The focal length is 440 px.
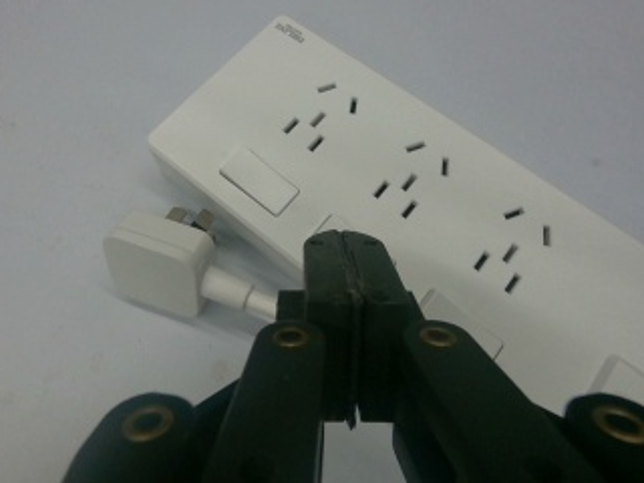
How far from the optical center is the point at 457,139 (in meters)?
0.173

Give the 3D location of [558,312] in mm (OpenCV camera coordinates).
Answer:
(80, 24, 151)

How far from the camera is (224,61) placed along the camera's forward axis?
0.213 metres

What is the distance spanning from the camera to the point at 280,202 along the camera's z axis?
0.161 meters

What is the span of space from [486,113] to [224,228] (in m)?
0.132

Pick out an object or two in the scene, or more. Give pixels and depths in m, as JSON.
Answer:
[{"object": "white plug", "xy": [155, 270], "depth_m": 0.148}, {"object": "white power strip", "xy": [437, 190], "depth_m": 0.165}]

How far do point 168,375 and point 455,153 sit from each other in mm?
139

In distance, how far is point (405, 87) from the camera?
0.211 m

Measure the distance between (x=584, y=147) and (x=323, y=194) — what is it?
0.128m

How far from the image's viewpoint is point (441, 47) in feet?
0.721

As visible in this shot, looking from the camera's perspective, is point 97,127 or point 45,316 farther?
point 97,127

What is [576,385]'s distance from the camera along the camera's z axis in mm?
144

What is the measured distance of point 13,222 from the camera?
0.595ft

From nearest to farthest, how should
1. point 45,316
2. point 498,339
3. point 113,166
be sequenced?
point 498,339 < point 45,316 < point 113,166

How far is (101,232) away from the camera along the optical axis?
18.1cm

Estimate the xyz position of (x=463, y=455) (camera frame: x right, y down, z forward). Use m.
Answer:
(0.017, 0.026, 0.054)

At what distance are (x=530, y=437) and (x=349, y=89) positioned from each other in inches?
6.02

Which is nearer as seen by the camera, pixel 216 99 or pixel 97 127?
pixel 216 99
